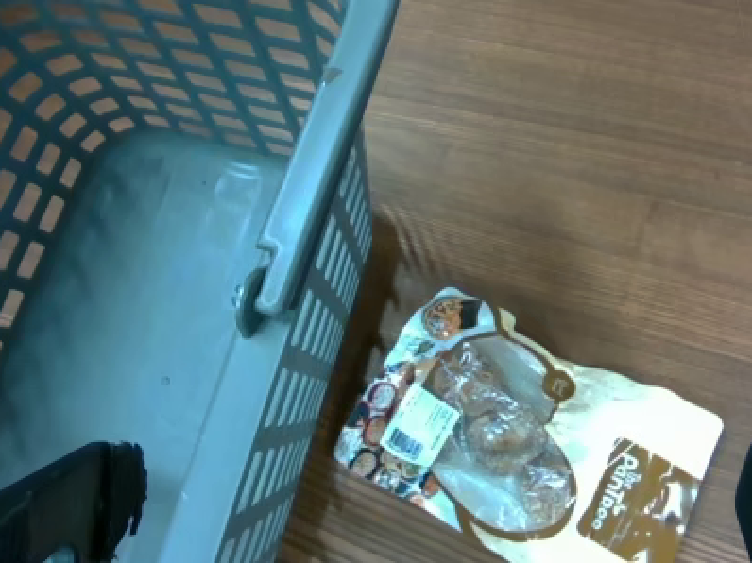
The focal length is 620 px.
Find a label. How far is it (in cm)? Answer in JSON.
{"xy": [422, 424], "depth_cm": 41.9}
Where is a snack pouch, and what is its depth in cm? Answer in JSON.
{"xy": [543, 452], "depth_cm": 40.9}
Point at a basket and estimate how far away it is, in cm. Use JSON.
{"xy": [102, 70], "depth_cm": 40.9}
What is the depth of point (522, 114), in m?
0.505
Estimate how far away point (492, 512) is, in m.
0.406
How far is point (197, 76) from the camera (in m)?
0.387
